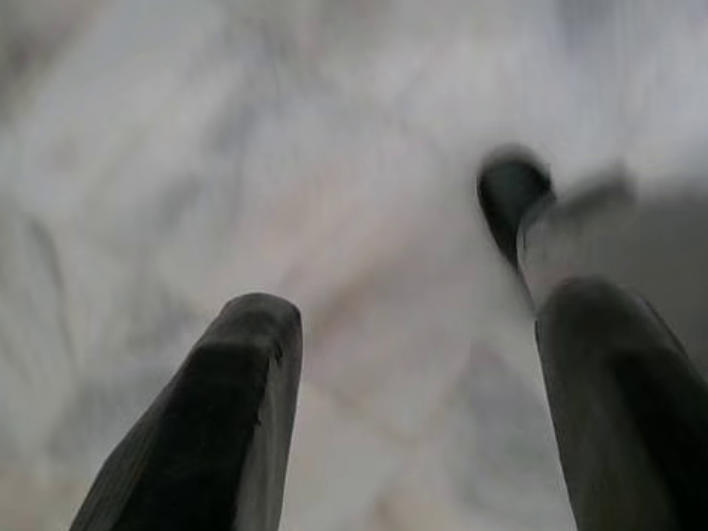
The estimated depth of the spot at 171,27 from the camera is 617 millimetres.
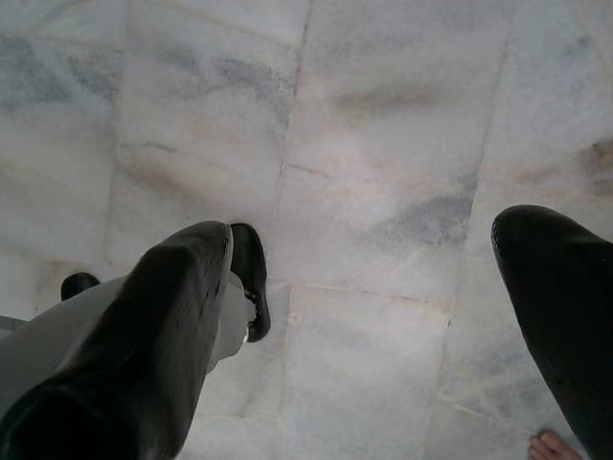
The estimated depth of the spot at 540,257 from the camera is 79 millimetres.
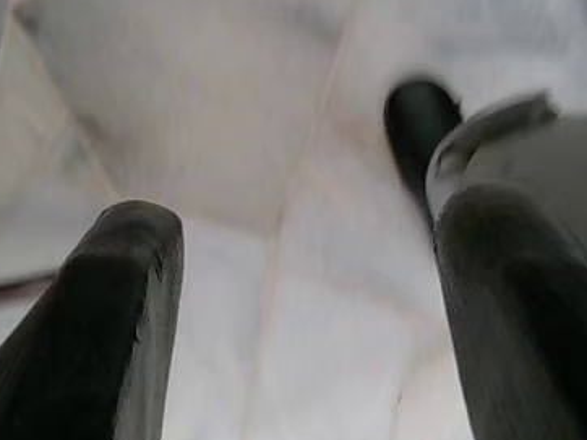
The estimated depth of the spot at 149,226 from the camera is 90 millimetres.
